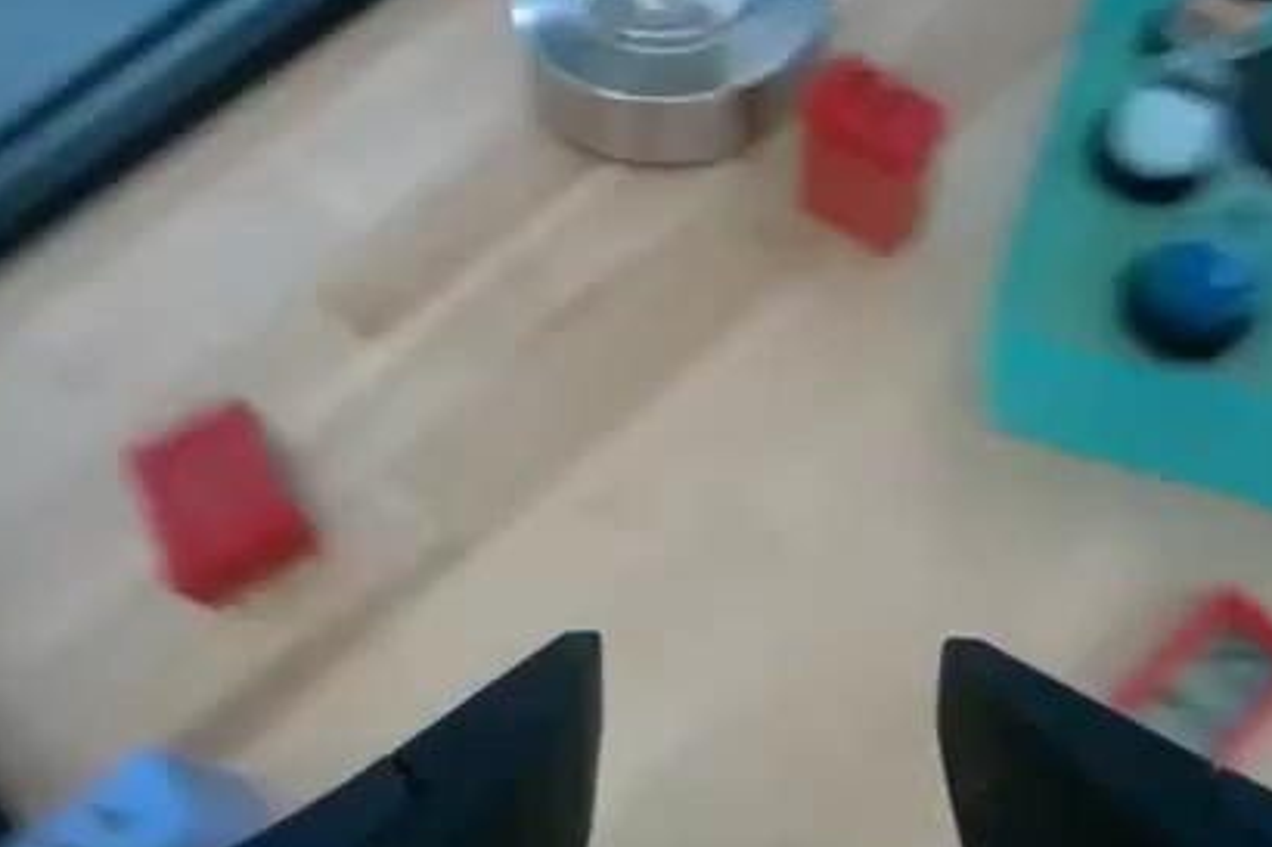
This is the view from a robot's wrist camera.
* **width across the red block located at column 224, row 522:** 2in.
